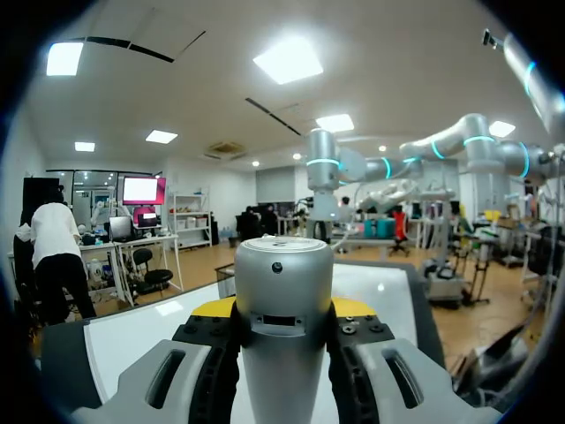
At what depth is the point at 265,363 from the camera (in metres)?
0.07

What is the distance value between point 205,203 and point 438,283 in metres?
5.62

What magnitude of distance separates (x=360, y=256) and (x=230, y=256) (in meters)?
2.75

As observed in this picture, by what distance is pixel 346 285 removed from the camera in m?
0.56

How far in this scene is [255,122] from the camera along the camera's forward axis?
3.08 m

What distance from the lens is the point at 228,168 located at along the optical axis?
5708 millimetres

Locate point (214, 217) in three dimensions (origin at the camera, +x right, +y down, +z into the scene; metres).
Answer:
(-2.186, -0.029, 5.384)

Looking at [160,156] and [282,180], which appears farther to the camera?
[282,180]

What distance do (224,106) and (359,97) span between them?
2048 millimetres

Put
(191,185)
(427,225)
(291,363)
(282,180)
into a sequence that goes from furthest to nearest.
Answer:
(282,180) → (191,185) → (427,225) → (291,363)

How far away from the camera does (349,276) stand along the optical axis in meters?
0.64

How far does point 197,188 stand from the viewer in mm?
4933

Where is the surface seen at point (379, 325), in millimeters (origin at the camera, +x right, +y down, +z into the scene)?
(42, 48, 67)

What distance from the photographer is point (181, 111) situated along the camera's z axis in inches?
90.31

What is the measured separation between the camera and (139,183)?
1.76 meters

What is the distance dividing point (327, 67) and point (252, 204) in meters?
5.21

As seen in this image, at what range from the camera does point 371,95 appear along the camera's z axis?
2090 millimetres

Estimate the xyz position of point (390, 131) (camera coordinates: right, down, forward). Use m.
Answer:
(2.143, -1.814, 3.143)

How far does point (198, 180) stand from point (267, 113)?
3201 millimetres

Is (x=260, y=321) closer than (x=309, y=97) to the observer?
Yes

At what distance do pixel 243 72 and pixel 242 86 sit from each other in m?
0.28

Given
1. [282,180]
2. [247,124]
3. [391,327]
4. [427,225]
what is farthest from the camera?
[282,180]

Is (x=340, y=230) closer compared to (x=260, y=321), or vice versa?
(x=260, y=321)
